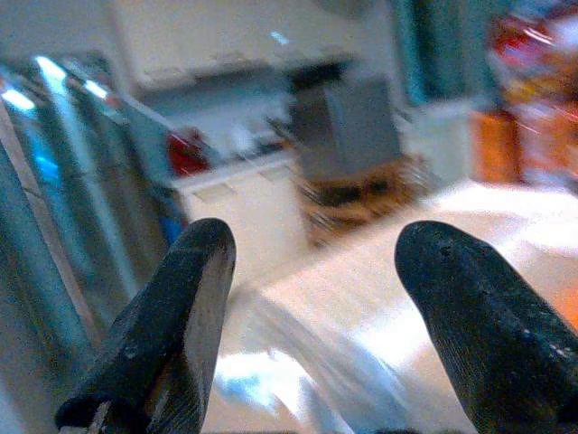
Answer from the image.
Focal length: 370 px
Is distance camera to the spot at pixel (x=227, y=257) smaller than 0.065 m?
No.

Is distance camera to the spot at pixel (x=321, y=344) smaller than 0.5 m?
Yes.

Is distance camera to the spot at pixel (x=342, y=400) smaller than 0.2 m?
No.

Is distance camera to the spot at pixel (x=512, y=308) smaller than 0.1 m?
Yes.

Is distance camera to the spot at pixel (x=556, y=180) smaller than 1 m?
Yes.

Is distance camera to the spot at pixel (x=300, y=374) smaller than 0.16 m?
No.

